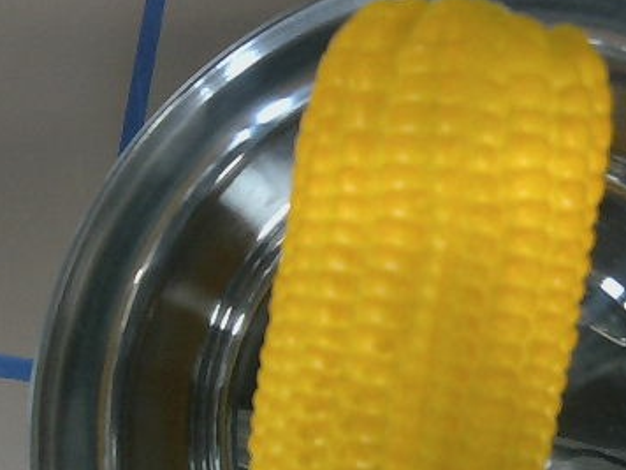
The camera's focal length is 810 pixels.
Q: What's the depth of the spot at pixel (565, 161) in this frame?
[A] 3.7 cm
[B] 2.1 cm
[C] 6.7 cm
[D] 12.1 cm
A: D
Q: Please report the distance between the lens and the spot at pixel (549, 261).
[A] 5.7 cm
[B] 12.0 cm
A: B
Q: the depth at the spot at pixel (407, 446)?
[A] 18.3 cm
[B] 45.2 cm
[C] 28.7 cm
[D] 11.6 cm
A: D
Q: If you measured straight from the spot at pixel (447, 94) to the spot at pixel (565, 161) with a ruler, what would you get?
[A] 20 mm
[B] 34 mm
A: A
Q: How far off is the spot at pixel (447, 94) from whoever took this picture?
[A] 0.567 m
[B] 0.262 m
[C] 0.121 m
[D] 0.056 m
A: C
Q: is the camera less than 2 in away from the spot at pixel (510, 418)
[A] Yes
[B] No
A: B
